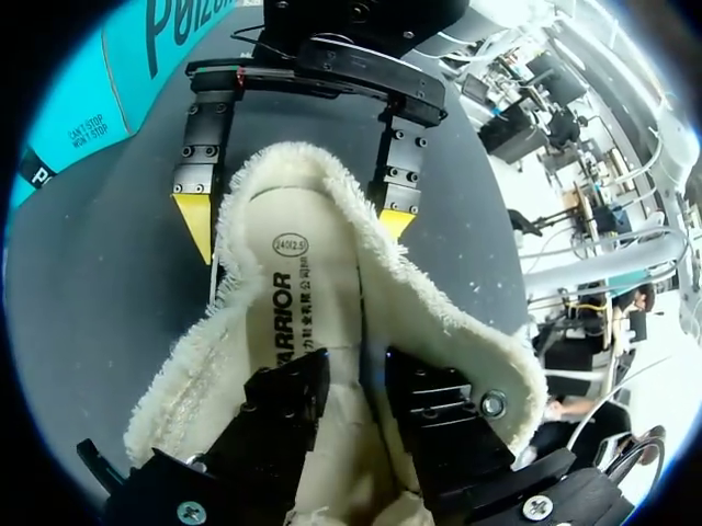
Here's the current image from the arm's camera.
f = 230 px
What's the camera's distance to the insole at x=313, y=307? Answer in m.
Close to 0.106 meters.

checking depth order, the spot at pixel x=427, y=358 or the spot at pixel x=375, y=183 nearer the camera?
The spot at pixel x=427, y=358.

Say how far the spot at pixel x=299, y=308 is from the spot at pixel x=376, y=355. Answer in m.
I get 0.044 meters.

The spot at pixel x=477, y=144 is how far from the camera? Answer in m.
The spot at pixel x=477, y=144 sits about 0.248 meters away.

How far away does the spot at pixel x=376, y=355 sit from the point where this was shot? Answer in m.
Roughly 0.110 meters from the viewpoint.

